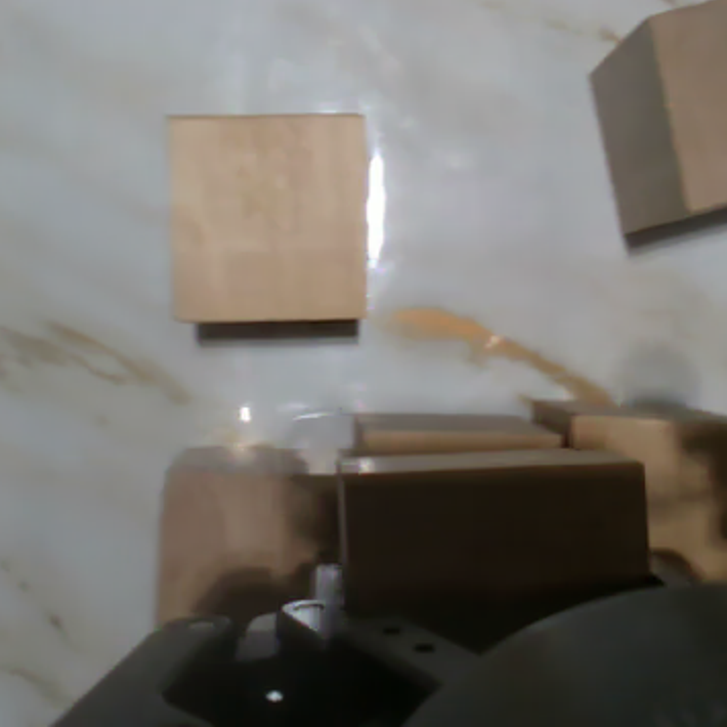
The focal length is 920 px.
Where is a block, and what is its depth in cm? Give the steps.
Pixel: (271, 170)
Endpoints: (267, 117), (271, 320)
Apparent span = √((271 − 267)² + (320 − 117)²) = 203 px
True span ≈ 5.9 cm
Distance = focal length × true span ÷ apparent span = 920 × 5.9 ÷ 203 = 26.7 cm
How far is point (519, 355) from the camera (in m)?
0.33
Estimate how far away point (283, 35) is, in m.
0.33
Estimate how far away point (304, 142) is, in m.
0.27
